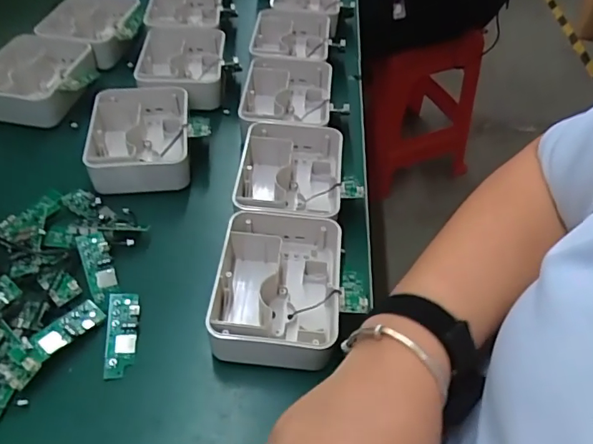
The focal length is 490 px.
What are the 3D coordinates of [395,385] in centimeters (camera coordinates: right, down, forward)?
(5.3, 8.7, 26.2)

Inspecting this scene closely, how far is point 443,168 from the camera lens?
152.6 centimetres

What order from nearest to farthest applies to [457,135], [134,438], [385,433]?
[385,433] < [134,438] < [457,135]

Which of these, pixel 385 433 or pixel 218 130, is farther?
pixel 218 130

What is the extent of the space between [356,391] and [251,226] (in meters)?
0.211

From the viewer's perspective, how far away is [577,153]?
31.5 cm

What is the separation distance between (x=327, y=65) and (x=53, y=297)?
391mm

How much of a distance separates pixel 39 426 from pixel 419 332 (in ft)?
0.890

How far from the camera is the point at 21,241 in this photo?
17.30 inches

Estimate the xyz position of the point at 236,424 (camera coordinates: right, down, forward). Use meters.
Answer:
(-0.044, 0.148, 0.359)

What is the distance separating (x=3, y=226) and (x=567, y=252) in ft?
1.497

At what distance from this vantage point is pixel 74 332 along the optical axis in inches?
15.15

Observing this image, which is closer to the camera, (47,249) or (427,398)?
(427,398)

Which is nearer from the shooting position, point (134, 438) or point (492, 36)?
point (134, 438)

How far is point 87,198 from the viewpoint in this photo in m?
0.481

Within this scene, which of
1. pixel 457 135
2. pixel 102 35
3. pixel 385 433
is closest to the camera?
pixel 385 433

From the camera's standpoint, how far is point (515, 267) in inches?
12.44

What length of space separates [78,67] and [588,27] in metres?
1.969

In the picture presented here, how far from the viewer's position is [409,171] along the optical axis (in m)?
1.471

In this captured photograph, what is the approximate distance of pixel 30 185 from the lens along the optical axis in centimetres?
59.1

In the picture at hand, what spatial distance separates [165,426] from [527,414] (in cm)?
24.0

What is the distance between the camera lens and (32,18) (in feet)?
3.570

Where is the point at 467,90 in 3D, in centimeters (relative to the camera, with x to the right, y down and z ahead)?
(44.3, -34.1, 127.8)
